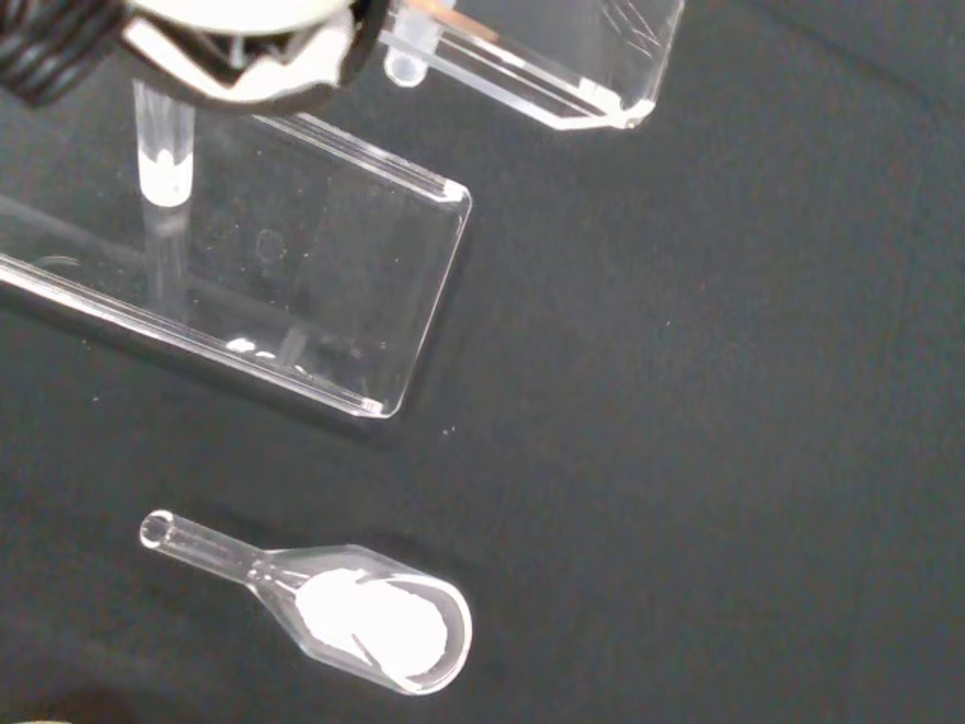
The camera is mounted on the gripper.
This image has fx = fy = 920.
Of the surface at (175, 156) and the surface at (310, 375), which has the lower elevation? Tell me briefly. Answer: The one that's lower is the surface at (310, 375).
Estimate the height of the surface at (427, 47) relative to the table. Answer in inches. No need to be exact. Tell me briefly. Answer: The surface at (427, 47) is 7 inches above the table.
